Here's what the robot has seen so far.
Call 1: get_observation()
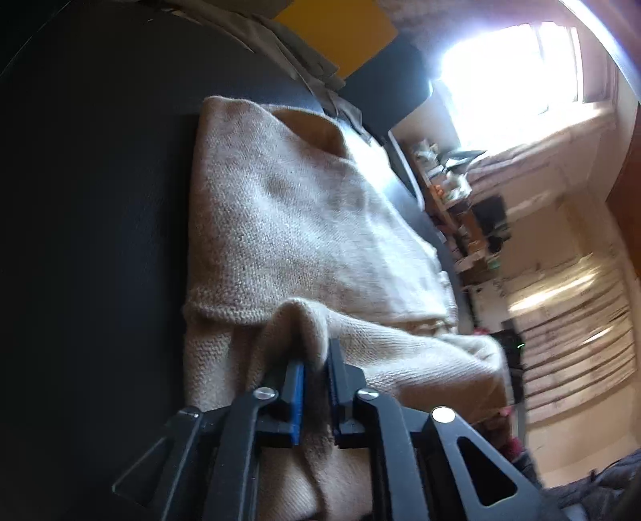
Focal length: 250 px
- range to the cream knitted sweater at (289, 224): 15.2 centimetres
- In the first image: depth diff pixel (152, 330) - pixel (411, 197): -56.1 centimetres
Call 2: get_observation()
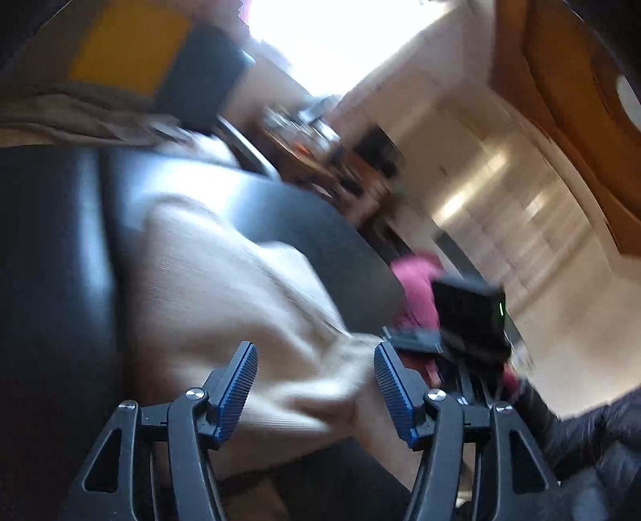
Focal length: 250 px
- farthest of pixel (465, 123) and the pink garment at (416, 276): Pixel (465, 123)
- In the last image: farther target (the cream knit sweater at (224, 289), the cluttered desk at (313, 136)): The cluttered desk
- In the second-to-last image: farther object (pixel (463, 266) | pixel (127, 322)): Pixel (463, 266)
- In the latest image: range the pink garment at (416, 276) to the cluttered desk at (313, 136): 109.2 centimetres
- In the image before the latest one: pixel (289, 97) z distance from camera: 28.4 centimetres
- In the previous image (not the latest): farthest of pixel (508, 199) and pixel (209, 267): Pixel (508, 199)
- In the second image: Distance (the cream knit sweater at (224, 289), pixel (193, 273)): 3.1 centimetres
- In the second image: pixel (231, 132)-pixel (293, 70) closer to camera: Pixel (231, 132)
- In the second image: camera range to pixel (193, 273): 18.9 centimetres
